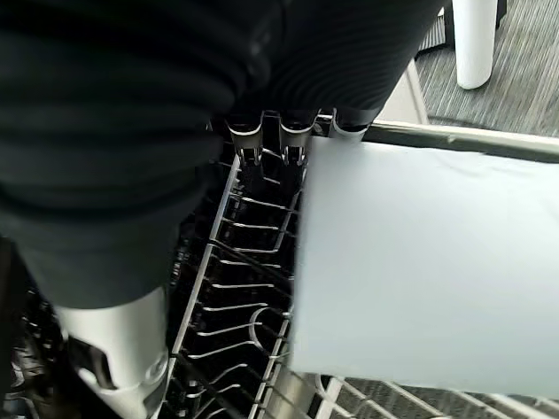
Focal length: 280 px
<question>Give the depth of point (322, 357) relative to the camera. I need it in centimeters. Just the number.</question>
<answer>7.8</answer>
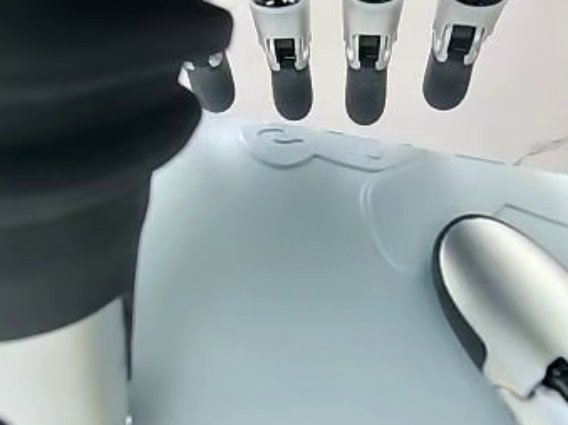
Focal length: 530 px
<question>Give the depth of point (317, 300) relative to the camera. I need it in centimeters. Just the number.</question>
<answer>9.0</answer>
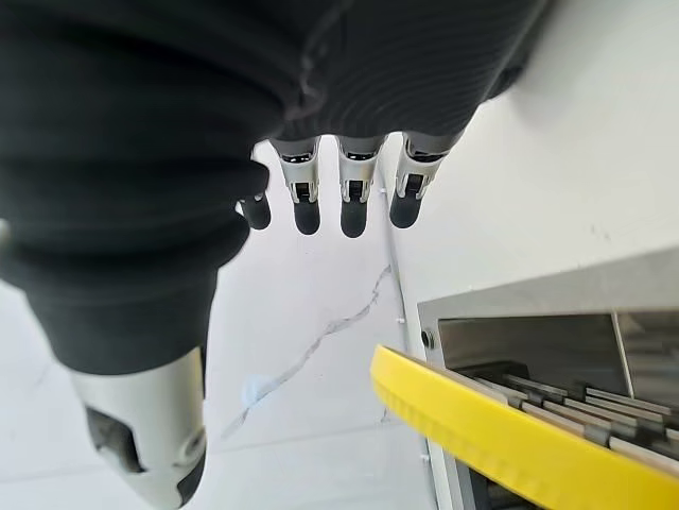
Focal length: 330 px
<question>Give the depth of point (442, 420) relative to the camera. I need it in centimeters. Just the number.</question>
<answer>10.3</answer>
